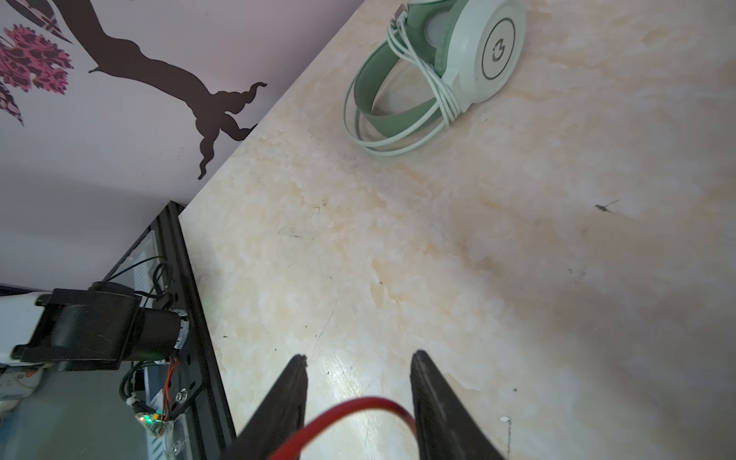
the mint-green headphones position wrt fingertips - Right by 104 mm; up by 119 mm; forward by 232 mm.
